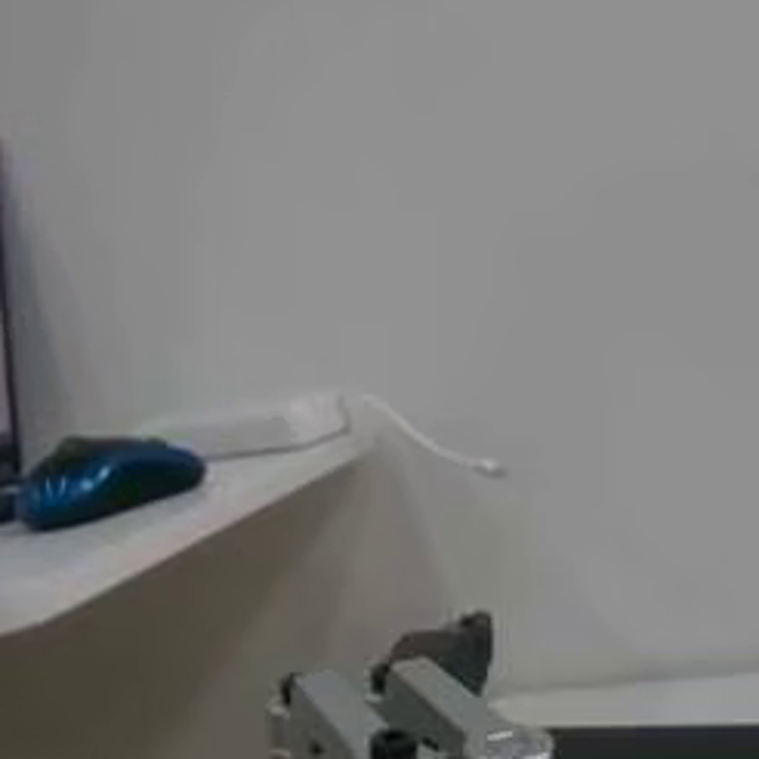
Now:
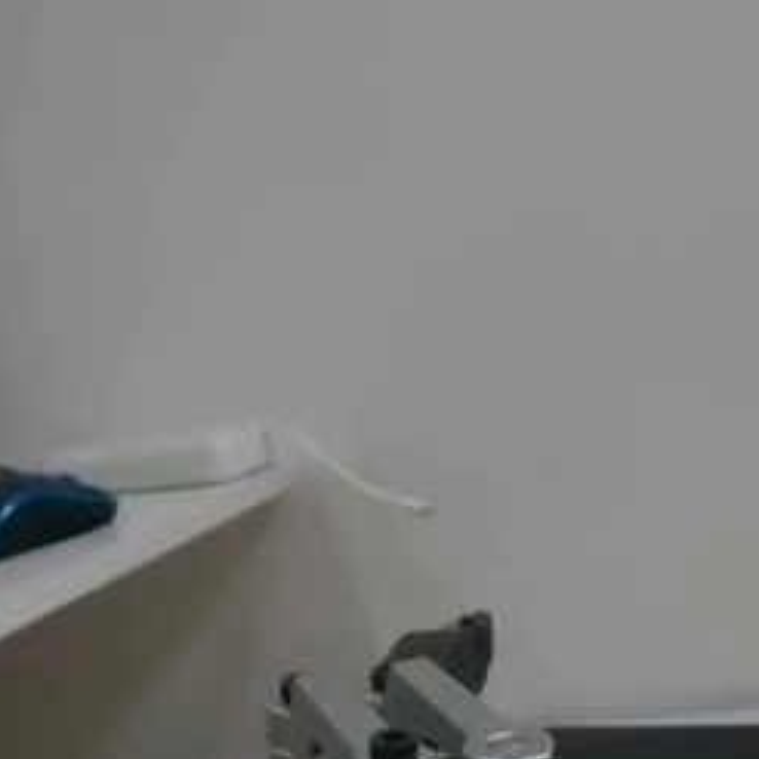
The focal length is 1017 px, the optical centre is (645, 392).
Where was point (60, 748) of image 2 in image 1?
[152, 708]
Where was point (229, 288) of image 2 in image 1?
[302, 259]
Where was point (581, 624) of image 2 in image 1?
[652, 583]
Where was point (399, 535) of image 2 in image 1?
[472, 498]
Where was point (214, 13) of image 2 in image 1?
out of view
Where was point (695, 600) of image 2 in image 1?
out of view
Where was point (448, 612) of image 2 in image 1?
[522, 573]
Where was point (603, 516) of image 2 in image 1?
[672, 476]
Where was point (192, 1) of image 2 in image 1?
out of view
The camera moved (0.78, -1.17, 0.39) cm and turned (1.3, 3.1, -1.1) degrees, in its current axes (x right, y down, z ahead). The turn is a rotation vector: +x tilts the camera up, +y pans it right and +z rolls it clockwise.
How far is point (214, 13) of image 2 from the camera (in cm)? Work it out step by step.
In image 1: out of view, so can't triangulate
Depth by eye ≈ 67.2 cm
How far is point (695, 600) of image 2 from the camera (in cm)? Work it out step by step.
In image 1: out of view, so can't triangulate
Depth by eye ≈ 69.3 cm
